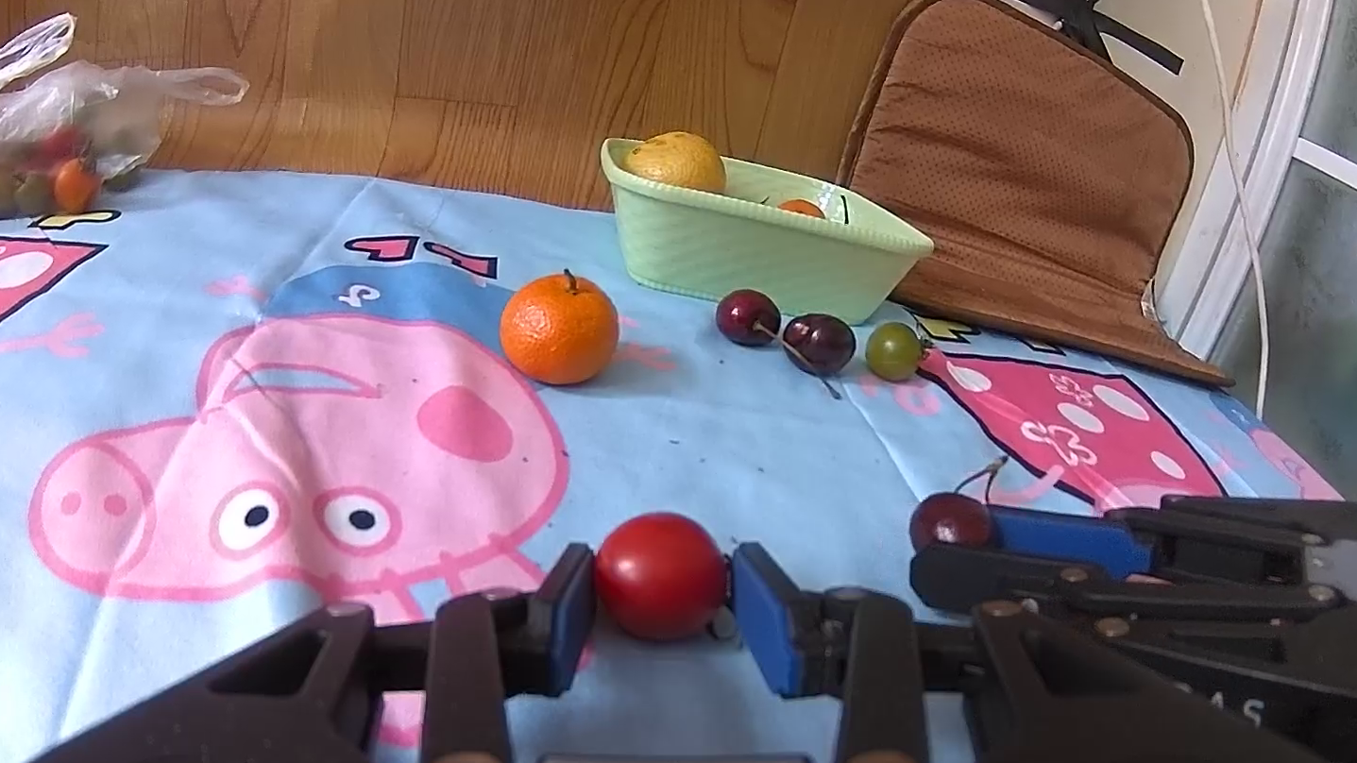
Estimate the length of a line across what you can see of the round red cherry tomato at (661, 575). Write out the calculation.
True span ~ 2.9 cm
Opposite edges: (661, 512), (661, 642)
Span in the image = 642 - 512 = 130 px
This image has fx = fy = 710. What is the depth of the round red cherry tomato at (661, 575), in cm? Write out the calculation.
Depth = focal length * true span / span in the image = 710 * 2.9 / 130 = 15.8 cm
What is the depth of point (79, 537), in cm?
12.8
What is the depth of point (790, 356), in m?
0.300
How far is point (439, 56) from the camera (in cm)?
42.6
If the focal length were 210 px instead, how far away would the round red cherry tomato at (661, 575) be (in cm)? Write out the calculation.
Depth = focal length * true span / span in the image = 210 * 2.9 / 130 = 4.7 cm
